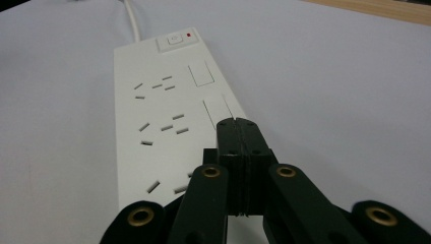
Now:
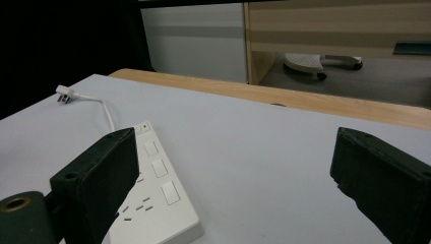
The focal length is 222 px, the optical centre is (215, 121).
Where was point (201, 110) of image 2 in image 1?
[276, 21]
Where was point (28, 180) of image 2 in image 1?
[14, 100]
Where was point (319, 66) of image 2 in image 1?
out of view
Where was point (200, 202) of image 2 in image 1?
hidden
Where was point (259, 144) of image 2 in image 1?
[398, 89]
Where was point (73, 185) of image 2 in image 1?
on the gripper
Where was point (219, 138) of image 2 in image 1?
[314, 70]
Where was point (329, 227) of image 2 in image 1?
out of view
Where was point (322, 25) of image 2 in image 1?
out of view
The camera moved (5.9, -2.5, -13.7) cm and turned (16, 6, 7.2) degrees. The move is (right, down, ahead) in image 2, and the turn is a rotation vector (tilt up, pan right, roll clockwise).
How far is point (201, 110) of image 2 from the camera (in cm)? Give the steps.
Same point in image 1: (276, 21)
Lens distortion: small
With the camera's turn undone = (276, 21) rotated by (-16, -6, -7.2) degrees = (240, 85)
Disparity in x = 240 - 201 = 39 px
Pixels from centre = 240 - 215 = 25 px
Depth = (focal length × move right - pixels from centre × move ahead) / disparity = (222 × 5.9 - 25 × (-13.7)) / 39 = (1309.8 - (-342.5)) / 39 = 1652.3 / 39 = 42.4 cm
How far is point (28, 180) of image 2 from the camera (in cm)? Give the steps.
Same point in image 1: (14, 100)
Lens distortion: small
With the camera's turn undone = (14, 100) rotated by (-16, -6, -7.2) degrees = (-37, 195)
Disparity in x = -37 - 28 = -65 px
Pixels from centre = -37 - 215 = -252 px
Depth = (focal length × move right - pixels from centre × move ahead) / disparity = (222 × 5.9 - (-252) × (-13.7)) / (-65) = (1309.8 - 3452.4) / (-65) = -2142.6 / (-65) = 33.0 cm
